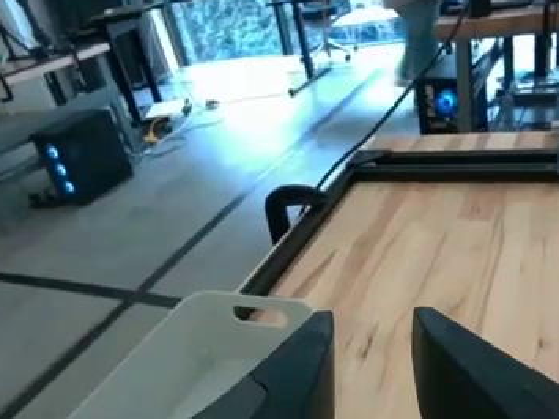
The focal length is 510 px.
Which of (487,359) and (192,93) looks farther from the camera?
(192,93)

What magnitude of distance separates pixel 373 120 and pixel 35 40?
8.020 ft

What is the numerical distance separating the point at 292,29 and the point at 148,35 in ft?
4.69

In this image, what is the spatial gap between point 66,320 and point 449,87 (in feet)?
6.79

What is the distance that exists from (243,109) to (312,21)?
132.3cm

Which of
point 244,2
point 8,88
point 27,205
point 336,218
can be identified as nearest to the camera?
point 336,218

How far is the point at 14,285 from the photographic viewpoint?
2677mm

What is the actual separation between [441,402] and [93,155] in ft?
12.05

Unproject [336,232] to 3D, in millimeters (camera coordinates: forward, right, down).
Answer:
(692, 79, 32)

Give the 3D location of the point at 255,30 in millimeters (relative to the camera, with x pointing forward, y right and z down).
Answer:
(5455, -228, -1845)

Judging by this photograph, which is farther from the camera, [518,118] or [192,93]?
[192,93]

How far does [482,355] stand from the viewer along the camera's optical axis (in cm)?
7.8

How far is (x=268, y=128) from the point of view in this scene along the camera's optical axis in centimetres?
411.0

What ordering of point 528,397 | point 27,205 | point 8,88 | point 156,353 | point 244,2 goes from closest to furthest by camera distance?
point 528,397 → point 156,353 → point 8,88 → point 27,205 → point 244,2

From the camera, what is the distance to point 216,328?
1.633 ft

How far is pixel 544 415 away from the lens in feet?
0.19

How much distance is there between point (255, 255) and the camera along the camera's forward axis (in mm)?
2398

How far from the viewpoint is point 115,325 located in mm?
2153

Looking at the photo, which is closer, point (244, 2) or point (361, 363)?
point (361, 363)

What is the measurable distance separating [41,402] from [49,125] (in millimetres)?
2059

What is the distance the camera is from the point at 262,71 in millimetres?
5473

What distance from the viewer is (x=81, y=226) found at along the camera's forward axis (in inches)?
125.50

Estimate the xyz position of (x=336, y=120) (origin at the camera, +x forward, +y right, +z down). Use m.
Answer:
(3.920, 0.442, -0.673)
